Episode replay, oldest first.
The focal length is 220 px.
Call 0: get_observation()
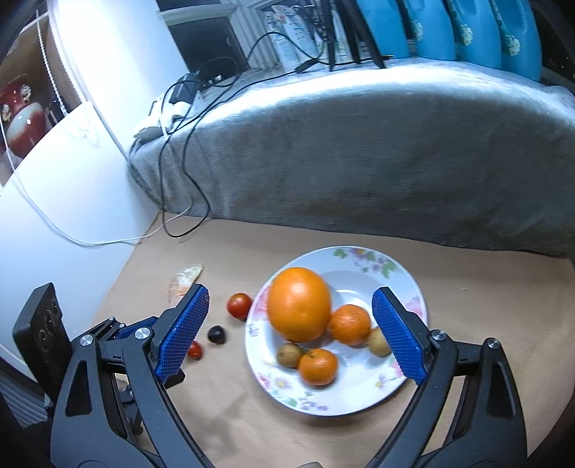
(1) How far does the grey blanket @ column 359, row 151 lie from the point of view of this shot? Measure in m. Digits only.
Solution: 0.189
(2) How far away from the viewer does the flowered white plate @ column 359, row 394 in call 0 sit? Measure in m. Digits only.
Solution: 0.138
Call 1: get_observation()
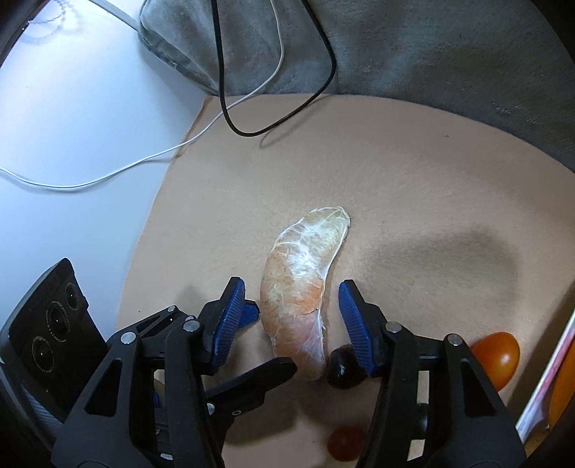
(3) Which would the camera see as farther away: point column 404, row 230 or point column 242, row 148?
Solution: point column 242, row 148
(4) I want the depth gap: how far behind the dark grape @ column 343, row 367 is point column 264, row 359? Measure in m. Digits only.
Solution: 0.040
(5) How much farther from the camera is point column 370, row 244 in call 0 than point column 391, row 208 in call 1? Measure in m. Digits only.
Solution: 0.147
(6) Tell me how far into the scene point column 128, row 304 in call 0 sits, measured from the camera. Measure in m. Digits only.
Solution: 0.341
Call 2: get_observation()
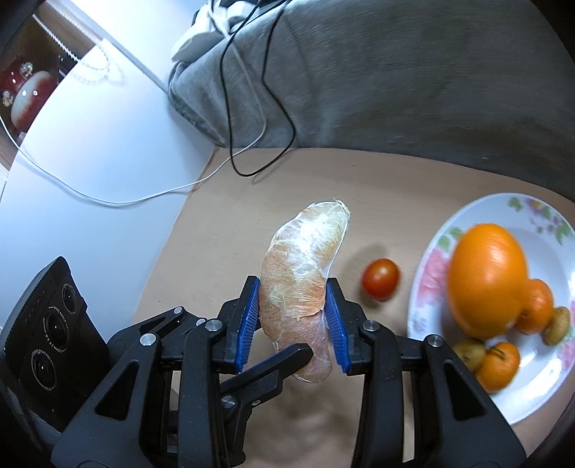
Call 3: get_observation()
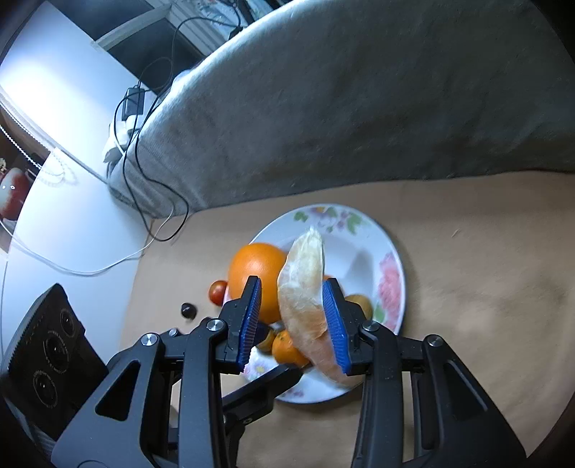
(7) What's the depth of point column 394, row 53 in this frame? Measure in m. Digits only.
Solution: 0.093
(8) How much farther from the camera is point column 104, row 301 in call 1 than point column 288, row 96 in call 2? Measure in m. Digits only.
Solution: 0.037
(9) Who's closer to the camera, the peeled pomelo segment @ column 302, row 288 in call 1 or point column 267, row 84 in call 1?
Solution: peeled pomelo segment @ column 302, row 288 in call 1
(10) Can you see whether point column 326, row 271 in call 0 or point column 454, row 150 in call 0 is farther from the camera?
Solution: point column 326, row 271 in call 0
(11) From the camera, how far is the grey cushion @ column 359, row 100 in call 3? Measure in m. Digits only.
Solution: 0.136
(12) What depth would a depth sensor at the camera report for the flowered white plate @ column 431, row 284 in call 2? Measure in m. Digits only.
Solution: 0.130
